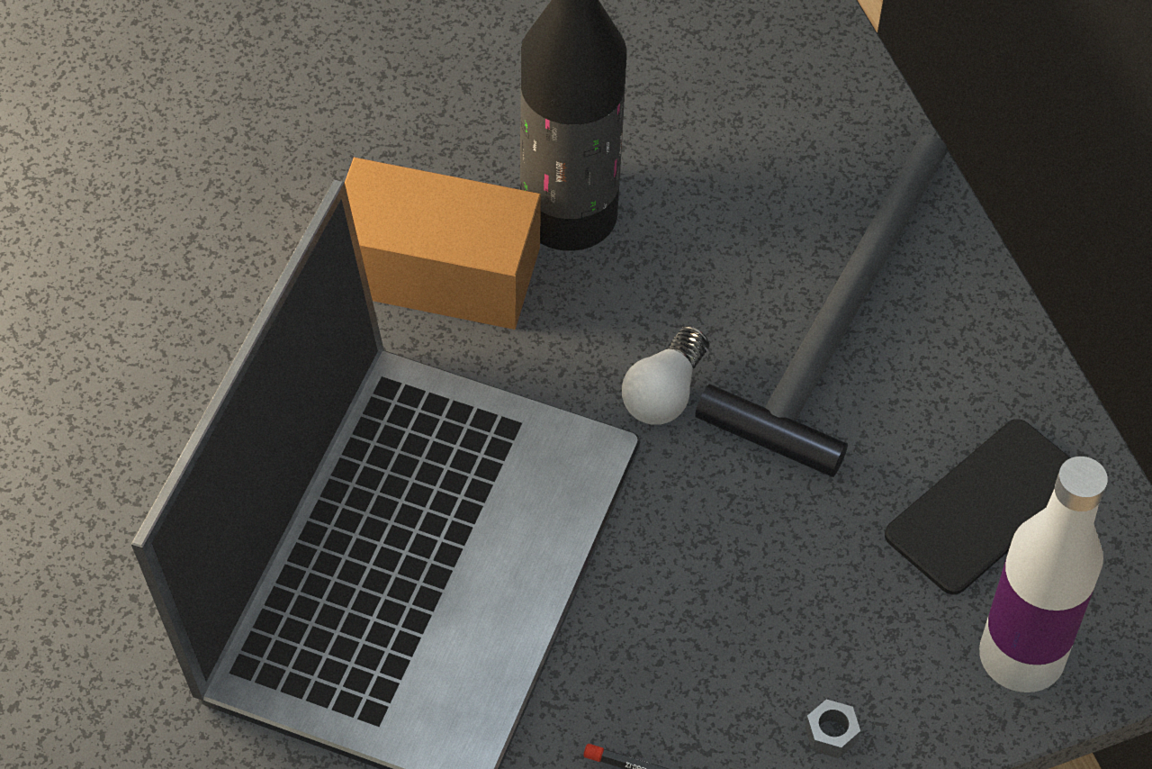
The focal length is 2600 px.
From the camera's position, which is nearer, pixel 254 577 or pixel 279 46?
pixel 254 577

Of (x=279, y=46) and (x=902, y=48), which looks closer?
(x=279, y=46)

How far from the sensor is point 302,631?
5.881ft

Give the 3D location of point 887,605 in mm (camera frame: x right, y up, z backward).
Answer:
(219, -155, -1829)

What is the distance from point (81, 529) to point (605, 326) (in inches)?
16.36

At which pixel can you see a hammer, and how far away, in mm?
(826,332), 1929 mm

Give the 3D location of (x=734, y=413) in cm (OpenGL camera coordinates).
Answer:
(11.5, -2.1, -188.8)

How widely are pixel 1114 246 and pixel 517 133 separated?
0.604 metres

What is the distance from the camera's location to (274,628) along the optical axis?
1.793 meters

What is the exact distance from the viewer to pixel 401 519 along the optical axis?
1.845 meters

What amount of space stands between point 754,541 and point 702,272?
0.240 m

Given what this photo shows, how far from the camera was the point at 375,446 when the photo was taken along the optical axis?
6.164ft

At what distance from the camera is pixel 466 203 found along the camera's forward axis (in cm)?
193.5

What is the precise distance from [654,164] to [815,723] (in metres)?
0.506

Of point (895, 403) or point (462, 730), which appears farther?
point (895, 403)

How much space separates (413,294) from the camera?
1948 millimetres

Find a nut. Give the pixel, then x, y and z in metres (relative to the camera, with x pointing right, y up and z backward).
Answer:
(835, 715), at (0.176, -0.225, -1.770)

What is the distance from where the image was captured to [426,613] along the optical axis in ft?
5.914

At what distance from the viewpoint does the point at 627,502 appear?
187.2cm
